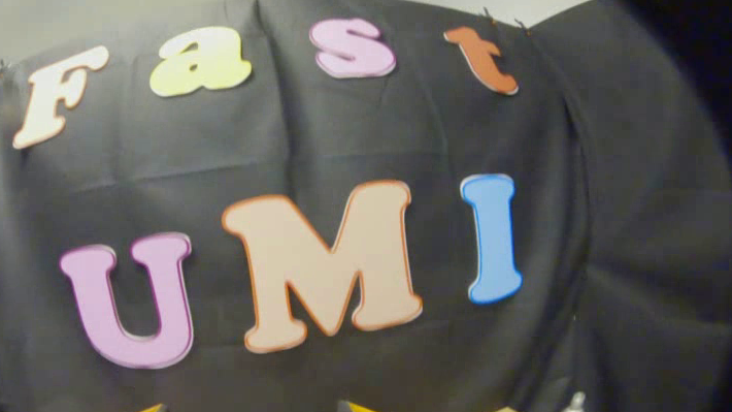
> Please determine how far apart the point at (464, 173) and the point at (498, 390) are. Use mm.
About 598 millimetres apart.
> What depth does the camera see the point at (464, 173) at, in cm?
About 73.5 centimetres from the camera.
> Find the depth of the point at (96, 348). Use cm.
About 44.3 centimetres from the camera.
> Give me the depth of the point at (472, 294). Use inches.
About 27.3 inches from the camera.
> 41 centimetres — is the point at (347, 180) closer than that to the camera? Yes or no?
no
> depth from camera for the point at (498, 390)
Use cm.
Somewhere near 69.7 centimetres.
